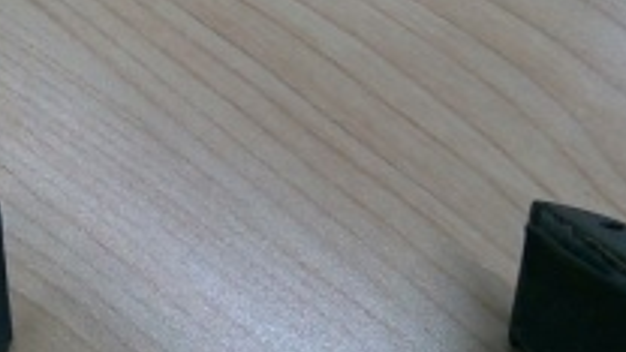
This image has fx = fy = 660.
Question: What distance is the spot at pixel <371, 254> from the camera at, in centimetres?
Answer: Looks like 11.2 cm.

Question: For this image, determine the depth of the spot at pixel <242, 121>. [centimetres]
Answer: Maybe 12.2 cm.

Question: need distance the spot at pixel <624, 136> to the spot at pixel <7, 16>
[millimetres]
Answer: approx 122 mm

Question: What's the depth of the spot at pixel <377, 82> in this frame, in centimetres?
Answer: It's roughly 13.1 cm from the lens.

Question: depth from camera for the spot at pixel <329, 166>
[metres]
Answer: About 0.120 m.

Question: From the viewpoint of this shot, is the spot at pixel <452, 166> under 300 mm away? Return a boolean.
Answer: True

